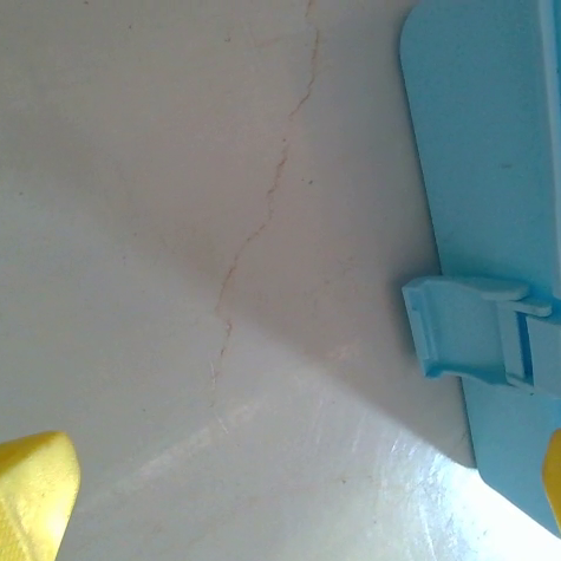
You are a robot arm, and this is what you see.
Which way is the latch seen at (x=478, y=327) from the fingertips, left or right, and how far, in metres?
0.068 right

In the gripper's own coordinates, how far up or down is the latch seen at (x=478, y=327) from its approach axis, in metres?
0.024 down

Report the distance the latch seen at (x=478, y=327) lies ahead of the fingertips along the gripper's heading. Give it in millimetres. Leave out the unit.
90

